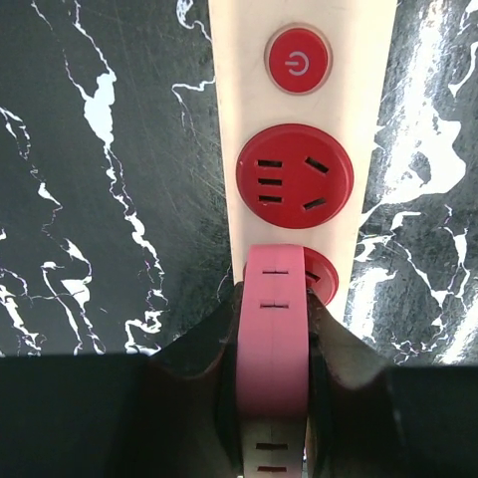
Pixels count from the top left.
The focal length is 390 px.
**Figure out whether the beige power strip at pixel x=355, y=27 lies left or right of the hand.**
right

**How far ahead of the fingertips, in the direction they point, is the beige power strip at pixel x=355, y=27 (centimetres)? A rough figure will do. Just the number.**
2

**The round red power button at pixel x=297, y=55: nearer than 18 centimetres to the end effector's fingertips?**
Yep.

